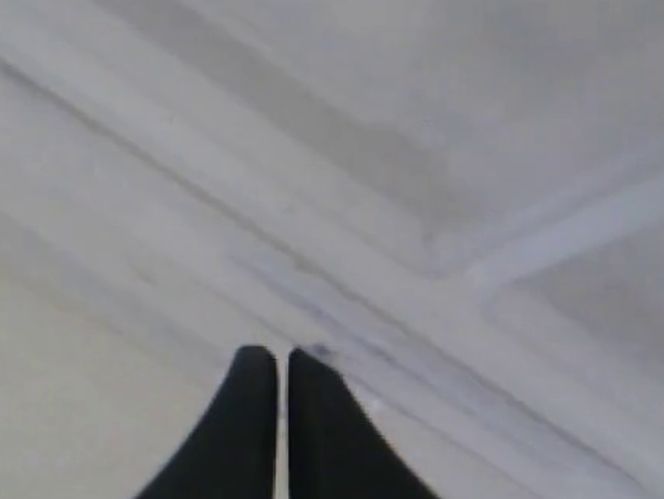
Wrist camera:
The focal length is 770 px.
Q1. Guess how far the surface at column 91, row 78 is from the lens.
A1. ~263 mm.

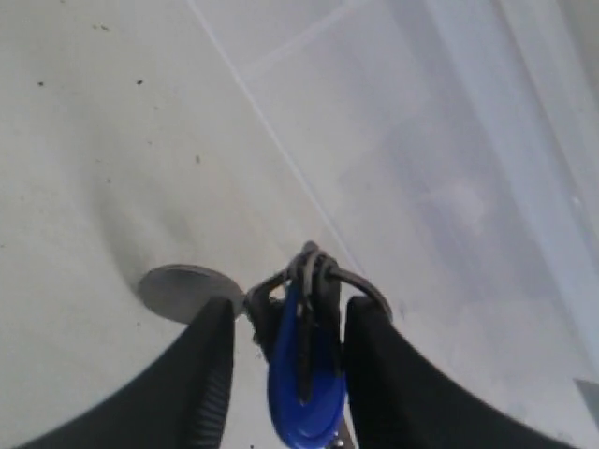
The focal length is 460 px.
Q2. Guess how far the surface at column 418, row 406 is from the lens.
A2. ~71 mm.

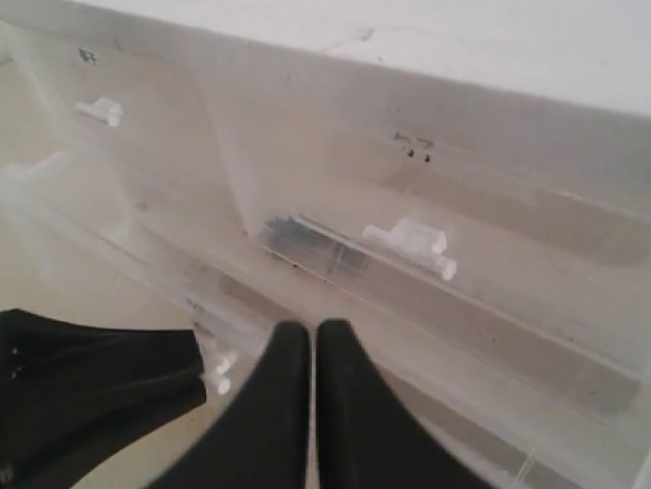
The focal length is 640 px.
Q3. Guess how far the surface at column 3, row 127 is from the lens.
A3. ~740 mm.

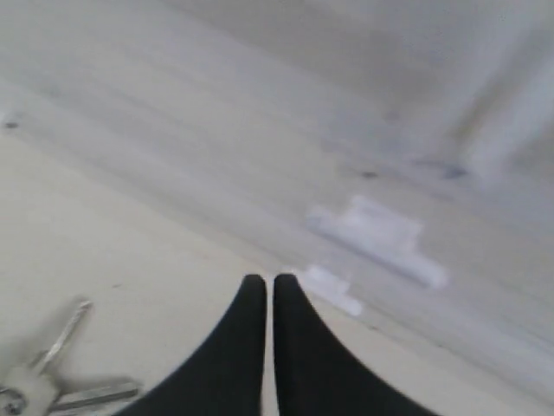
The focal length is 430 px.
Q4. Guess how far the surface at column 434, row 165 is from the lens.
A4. ~215 mm.

